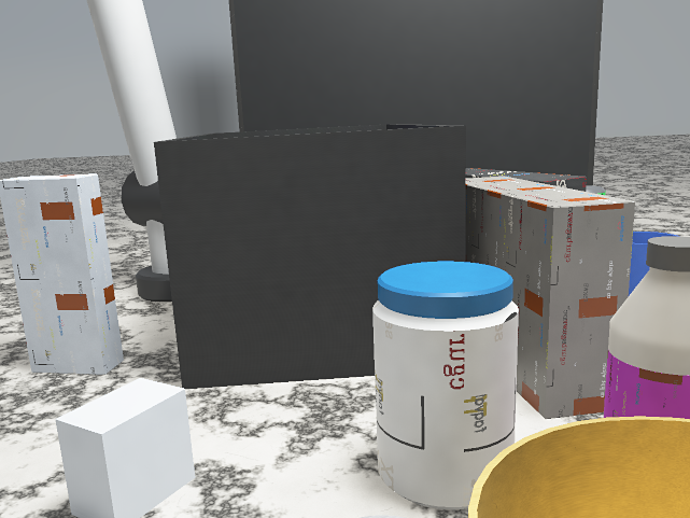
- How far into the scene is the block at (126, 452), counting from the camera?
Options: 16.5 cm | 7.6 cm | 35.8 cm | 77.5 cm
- 35.8 cm
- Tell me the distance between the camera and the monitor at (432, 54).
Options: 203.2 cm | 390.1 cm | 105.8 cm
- 105.8 cm
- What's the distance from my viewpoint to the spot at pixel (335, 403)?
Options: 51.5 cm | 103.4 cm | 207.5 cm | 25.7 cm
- 51.5 cm
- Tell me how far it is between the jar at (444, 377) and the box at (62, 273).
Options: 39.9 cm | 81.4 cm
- 39.9 cm
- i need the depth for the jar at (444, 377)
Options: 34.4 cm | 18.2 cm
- 34.4 cm
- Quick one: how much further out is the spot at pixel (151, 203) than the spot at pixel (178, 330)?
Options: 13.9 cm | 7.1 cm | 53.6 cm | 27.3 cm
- 27.3 cm
